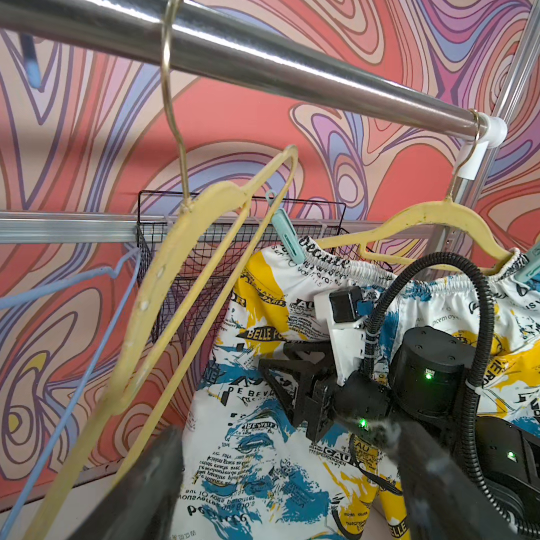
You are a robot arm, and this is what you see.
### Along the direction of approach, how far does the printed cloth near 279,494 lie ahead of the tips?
21.0 centimetres.

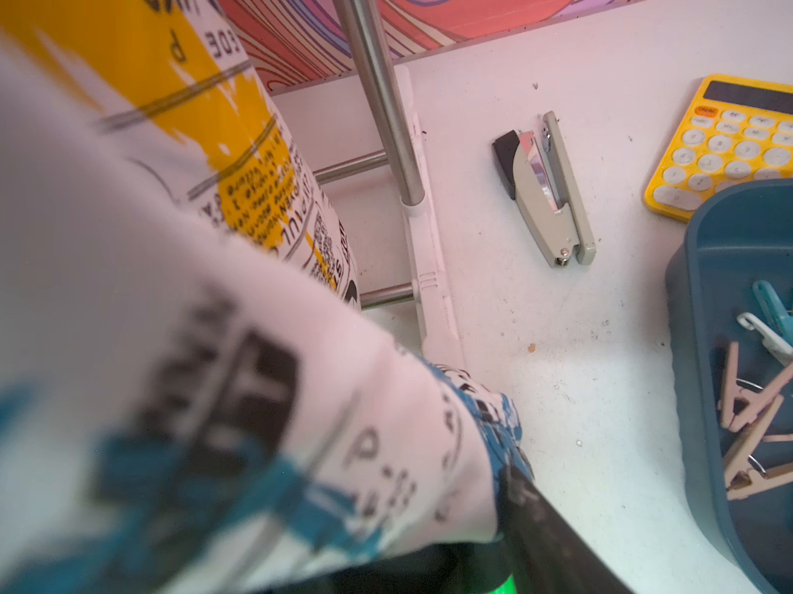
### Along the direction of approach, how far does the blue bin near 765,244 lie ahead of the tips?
19.5 centimetres.

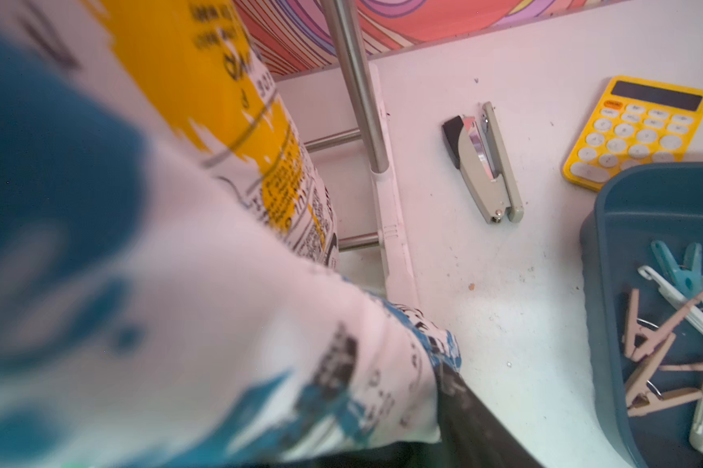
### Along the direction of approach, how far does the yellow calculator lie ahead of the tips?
26.0 centimetres.

